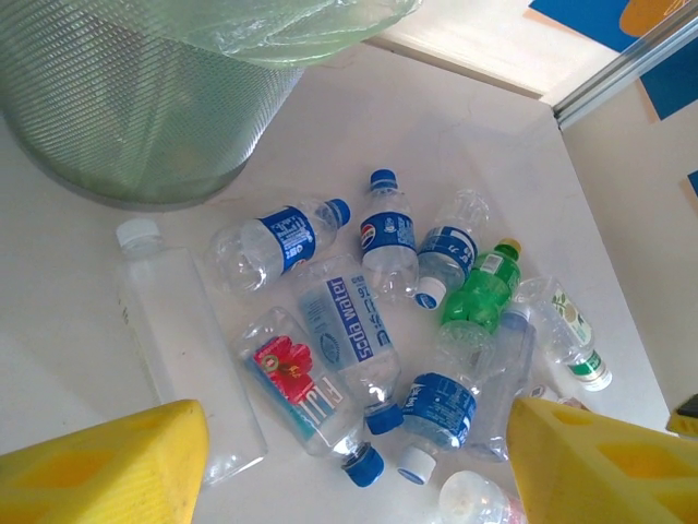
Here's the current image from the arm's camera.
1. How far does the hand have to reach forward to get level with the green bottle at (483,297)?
~33.9 cm
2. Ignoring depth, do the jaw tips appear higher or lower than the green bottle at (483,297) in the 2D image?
lower
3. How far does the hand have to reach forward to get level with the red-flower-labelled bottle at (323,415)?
~18.1 cm
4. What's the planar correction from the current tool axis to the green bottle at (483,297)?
right 14.3 cm, down 16.8 cm
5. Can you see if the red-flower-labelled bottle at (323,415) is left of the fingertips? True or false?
true
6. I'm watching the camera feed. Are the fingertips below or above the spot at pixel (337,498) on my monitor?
above
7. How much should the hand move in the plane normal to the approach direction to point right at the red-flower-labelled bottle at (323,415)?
left 2.3 cm, down 18.2 cm
